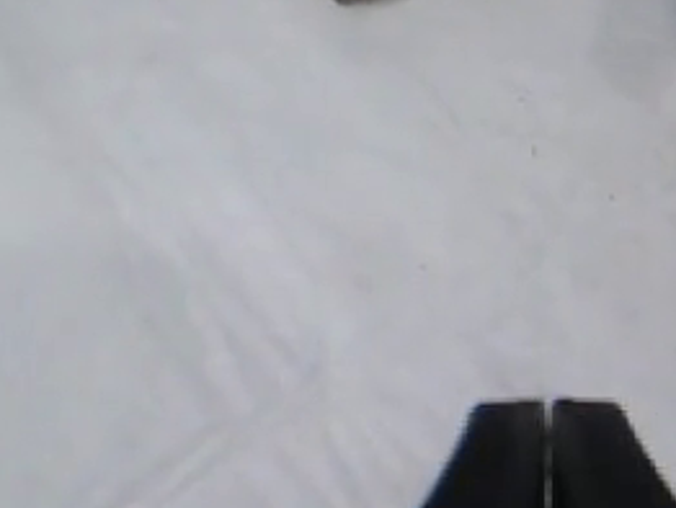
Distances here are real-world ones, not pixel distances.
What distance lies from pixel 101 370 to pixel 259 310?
0.149 ft

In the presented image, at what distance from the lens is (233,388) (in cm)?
37.0

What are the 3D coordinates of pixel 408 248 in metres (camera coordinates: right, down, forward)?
(0.022, -0.001, 0.393)

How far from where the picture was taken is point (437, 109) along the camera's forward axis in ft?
1.37

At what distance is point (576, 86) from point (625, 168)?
0.117 ft

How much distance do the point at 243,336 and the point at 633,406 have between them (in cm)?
11.5

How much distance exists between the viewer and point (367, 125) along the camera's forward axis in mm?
413

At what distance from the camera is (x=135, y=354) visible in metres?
0.38

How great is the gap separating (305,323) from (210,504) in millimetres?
57

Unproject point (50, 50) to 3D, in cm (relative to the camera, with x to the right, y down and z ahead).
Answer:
(-9.1, -6.6, 42.4)

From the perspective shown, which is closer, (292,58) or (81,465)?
(81,465)

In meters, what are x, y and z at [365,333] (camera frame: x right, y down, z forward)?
(0.008, 0.023, 0.379)

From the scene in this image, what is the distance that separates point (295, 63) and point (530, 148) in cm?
8.3

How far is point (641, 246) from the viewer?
0.40 m

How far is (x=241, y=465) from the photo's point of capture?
0.36 m

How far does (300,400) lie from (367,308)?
3.4 cm

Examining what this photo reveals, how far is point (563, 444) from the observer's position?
0.10 metres

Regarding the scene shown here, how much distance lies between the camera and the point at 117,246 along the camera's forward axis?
15.39 inches

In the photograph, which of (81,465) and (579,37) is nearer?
(81,465)

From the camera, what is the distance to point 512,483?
9.8cm

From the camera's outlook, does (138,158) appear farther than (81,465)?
Yes
